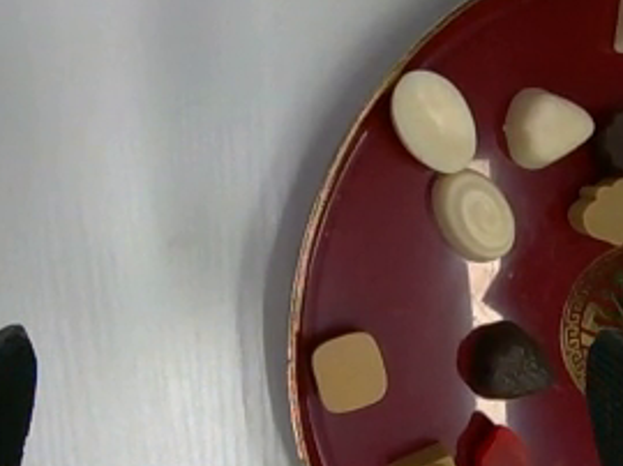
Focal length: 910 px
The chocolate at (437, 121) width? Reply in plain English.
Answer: In reality, the chocolate at (437, 121) is 2.8 cm wide.
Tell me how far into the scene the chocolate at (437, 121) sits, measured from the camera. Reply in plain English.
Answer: The range from the camera to the chocolate at (437, 121) is 32.3 cm.
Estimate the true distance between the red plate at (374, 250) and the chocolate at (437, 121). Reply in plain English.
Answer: Going straight from the red plate at (374, 250) to the chocolate at (437, 121) covers 5.2 cm.
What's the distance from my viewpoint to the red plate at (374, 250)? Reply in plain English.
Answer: The depth of the red plate at (374, 250) is 33.5 cm.
